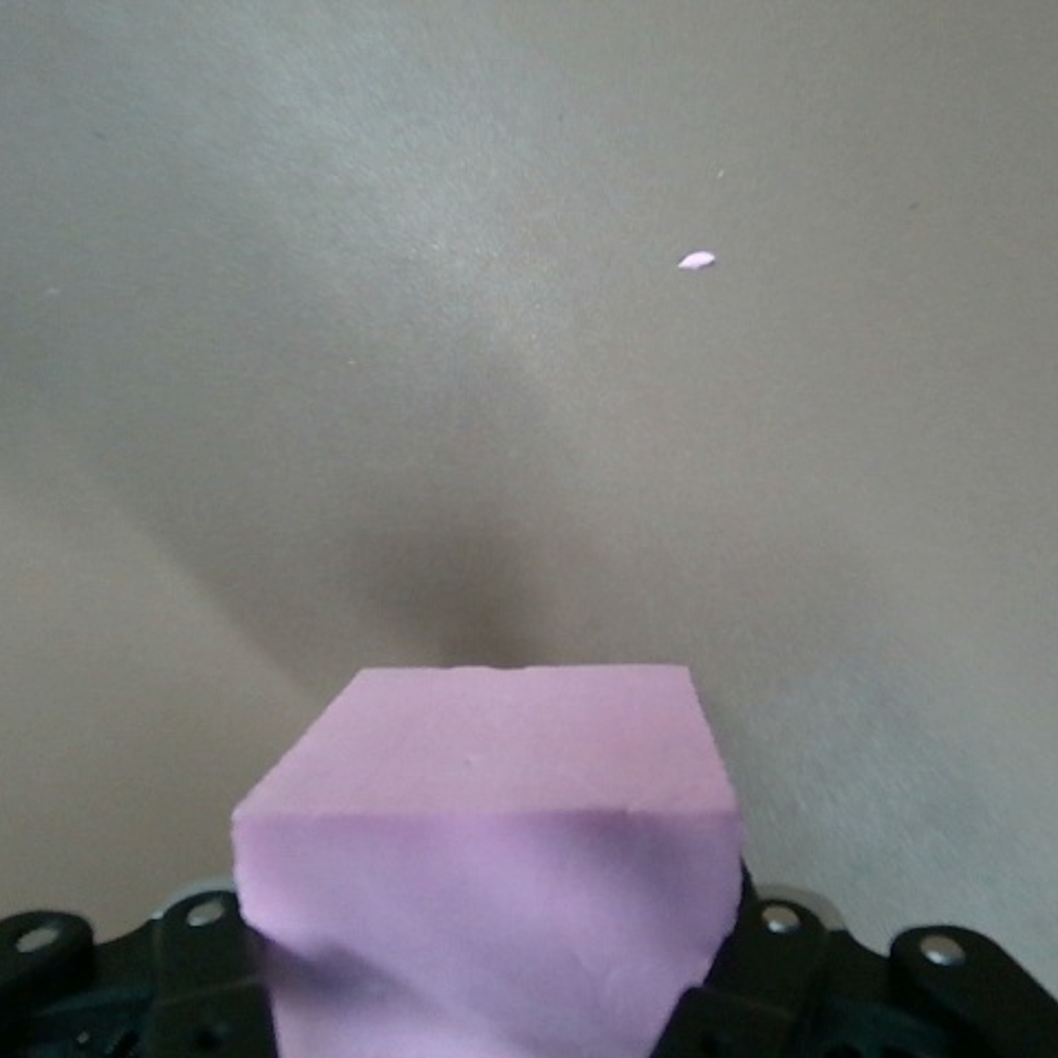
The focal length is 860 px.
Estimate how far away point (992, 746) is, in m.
0.24
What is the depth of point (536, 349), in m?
0.22
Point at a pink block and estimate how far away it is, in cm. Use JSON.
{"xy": [488, 860], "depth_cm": 11.0}
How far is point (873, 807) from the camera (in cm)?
24.1
